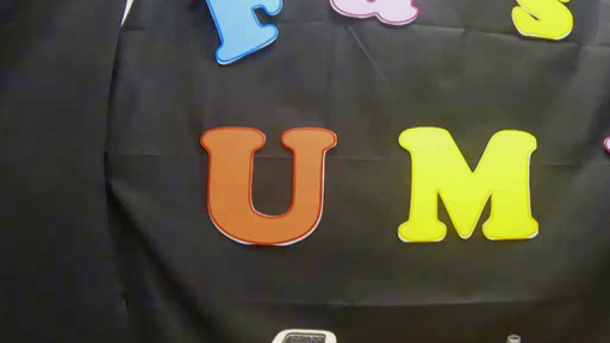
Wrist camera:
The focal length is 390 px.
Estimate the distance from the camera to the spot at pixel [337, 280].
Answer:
The spot at pixel [337, 280] has a depth from the camera of 78.6 cm.
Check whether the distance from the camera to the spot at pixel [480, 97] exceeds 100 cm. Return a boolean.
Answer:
false
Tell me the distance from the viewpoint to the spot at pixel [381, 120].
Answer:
The distance between the lens and the spot at pixel [381, 120] is 80.1 cm.
